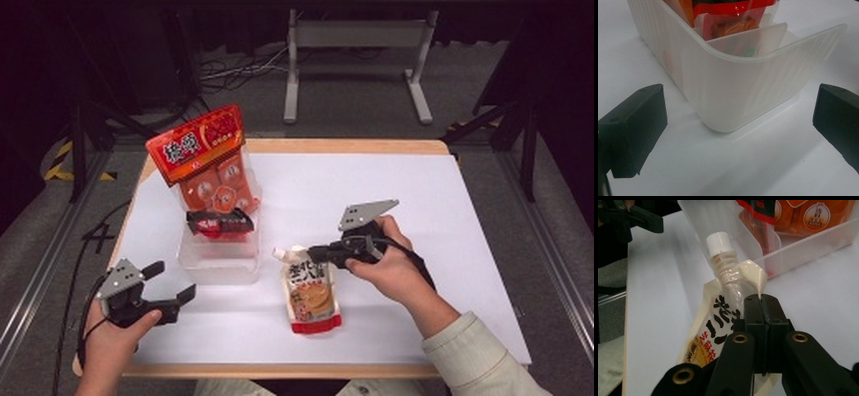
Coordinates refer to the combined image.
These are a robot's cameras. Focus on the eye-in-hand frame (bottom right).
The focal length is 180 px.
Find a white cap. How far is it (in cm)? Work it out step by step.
Location: (717, 240)
Edges: (707, 246), (729, 240)
Apparent span = sqrt((729 - 707)^2 + (246 - 240)^2) = 23 px
Physical span ≈ 2.1 cm
Depth = focal length * physical span / apparent span = 180 * 2.1 / 23 = 16.4 cm
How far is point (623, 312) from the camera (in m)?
1.194
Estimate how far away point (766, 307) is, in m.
0.095
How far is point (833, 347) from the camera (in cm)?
18.6
